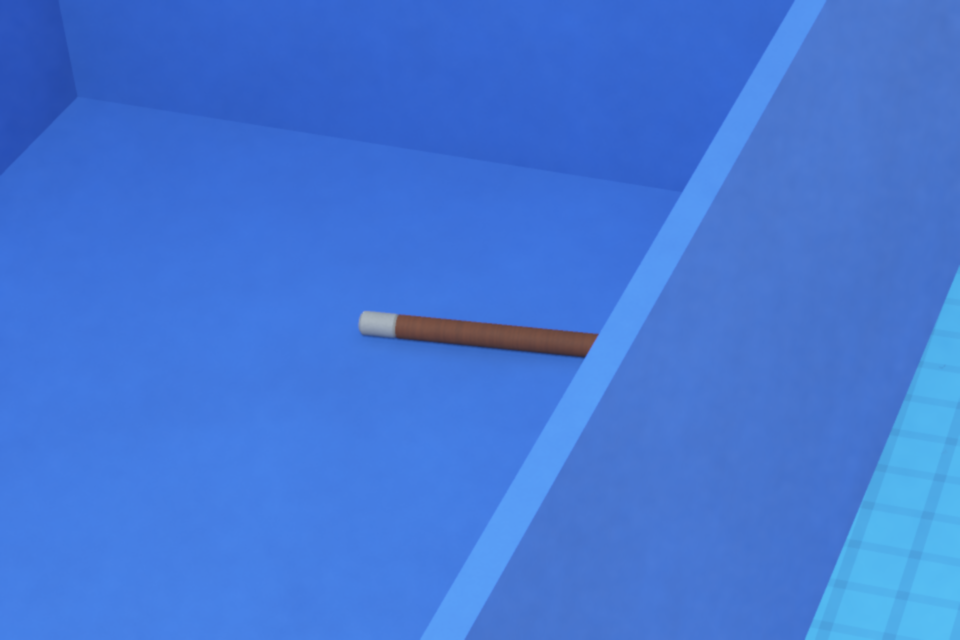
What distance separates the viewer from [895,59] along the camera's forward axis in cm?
74.5

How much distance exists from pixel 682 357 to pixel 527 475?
0.284 ft

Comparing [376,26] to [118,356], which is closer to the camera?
[118,356]

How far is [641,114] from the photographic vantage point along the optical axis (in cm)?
95.5

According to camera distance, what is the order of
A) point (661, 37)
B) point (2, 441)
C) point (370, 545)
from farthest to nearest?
point (661, 37), point (2, 441), point (370, 545)

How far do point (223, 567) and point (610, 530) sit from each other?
0.962ft

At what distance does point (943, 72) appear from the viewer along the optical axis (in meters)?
0.823

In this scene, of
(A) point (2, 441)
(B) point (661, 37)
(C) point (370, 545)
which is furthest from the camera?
(B) point (661, 37)

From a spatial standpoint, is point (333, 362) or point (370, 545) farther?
point (333, 362)

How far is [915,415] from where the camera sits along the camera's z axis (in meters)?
0.851

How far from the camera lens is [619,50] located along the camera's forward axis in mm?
942

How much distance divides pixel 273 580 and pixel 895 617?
7.96 inches

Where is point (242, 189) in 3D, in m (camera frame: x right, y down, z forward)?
(-0.097, -0.053, 0.995)

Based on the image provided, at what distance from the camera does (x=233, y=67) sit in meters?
1.021

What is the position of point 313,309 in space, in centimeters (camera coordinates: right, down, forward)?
(-6.3, -0.4, 92.3)

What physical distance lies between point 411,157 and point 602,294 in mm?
128

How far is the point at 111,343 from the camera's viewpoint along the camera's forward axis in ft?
3.003

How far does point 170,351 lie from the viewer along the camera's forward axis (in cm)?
90.8

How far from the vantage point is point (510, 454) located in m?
0.846

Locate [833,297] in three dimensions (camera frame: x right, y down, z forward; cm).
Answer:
(10.4, -0.7, 72.0)

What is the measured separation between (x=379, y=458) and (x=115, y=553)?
97mm

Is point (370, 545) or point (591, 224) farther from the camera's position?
point (591, 224)

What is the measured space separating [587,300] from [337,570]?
0.168m
